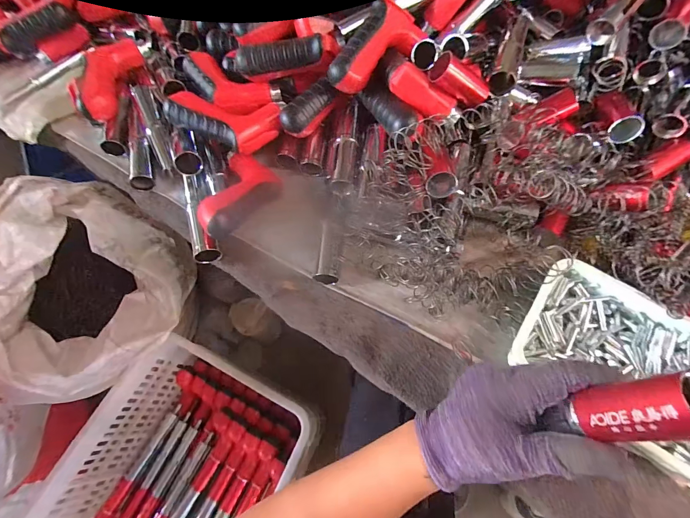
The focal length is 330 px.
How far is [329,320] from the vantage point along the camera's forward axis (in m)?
0.349

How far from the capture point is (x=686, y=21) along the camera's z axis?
36.0cm

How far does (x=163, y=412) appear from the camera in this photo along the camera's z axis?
0.804 metres

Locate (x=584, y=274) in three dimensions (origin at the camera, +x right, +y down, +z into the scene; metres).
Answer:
(0.232, 0.015, 0.324)

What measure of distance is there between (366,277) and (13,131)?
612 mm

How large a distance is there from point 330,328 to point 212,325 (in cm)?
66.0

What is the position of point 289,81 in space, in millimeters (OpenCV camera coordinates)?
(-71, -227, 428)

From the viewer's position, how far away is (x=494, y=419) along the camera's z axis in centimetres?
21.6

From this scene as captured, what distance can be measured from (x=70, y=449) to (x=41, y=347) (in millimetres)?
187

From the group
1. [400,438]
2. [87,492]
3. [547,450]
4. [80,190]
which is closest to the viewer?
[547,450]

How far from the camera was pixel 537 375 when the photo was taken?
0.210 metres

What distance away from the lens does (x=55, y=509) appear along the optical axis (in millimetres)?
607

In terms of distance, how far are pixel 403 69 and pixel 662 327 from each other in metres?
0.348

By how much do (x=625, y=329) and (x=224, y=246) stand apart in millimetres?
416

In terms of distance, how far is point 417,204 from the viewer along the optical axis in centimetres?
33.3

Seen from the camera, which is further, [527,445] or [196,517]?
[196,517]

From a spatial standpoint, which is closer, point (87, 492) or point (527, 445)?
point (527, 445)

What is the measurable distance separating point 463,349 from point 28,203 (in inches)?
26.43

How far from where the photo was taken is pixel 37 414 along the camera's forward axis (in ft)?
2.097

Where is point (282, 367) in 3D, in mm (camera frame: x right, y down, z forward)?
(-168, 291, 900)

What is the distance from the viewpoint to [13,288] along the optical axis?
59.1 centimetres

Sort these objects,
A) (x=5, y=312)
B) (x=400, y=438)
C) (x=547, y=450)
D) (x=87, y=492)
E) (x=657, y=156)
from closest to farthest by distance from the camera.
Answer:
(x=547, y=450), (x=400, y=438), (x=657, y=156), (x=5, y=312), (x=87, y=492)

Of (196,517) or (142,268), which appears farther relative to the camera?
(196,517)
